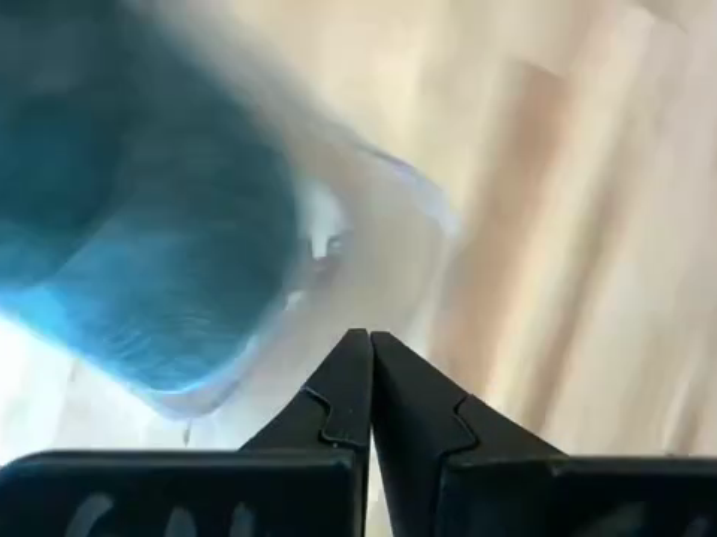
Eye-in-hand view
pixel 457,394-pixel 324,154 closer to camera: Pixel 457,394.
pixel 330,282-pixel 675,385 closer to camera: Pixel 330,282.
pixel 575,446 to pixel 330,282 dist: 18.2 cm.
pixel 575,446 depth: 29.7 cm.
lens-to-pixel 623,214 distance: 28.7 cm.
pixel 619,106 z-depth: 28.0 cm.
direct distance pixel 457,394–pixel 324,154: 19.6 cm.
